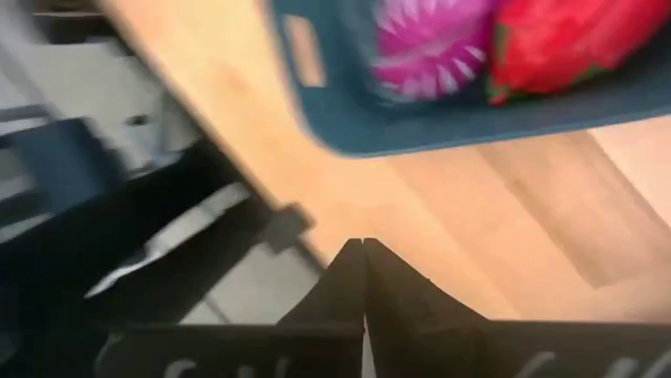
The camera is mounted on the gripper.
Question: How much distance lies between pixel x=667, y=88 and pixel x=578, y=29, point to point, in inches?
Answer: 1.3

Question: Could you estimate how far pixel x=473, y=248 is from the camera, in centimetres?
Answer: 21.1

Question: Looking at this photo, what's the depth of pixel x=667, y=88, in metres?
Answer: 0.105

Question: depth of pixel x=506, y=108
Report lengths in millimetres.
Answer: 139

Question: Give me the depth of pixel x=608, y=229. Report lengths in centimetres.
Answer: 17.3

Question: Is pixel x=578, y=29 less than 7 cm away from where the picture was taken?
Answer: No

